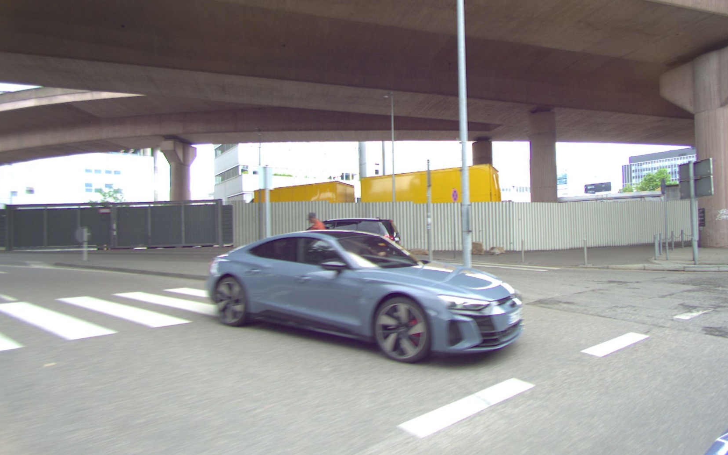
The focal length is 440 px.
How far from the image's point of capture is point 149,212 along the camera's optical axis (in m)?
24.3

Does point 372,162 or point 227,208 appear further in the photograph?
point 372,162

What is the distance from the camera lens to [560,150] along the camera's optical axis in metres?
32.2

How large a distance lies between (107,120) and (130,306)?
137 feet

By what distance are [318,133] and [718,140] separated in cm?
2967

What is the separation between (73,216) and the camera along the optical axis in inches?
968

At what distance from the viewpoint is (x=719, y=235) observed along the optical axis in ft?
68.9

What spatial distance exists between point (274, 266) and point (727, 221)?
79.2 ft

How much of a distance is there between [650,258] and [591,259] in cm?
222

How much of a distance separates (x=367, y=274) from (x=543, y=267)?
11.3m

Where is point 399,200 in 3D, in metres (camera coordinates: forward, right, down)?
(23.04, 1.88, -1.40)

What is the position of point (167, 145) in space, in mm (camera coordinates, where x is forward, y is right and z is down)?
(41070, -18150, -7278)

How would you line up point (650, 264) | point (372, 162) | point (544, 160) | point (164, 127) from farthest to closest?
point (372, 162) → point (164, 127) → point (544, 160) → point (650, 264)

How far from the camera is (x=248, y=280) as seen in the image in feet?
20.5

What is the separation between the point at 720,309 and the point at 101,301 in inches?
439

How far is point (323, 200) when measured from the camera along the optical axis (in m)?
23.4

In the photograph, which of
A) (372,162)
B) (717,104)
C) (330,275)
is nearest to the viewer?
(330,275)

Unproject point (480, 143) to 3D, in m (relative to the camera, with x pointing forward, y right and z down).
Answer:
(40.87, 11.11, -7.71)

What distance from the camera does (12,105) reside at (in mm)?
40671

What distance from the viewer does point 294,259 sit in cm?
592

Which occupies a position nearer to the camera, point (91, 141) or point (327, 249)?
point (327, 249)

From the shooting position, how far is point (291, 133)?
134 feet

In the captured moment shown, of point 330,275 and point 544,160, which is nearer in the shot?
point 330,275
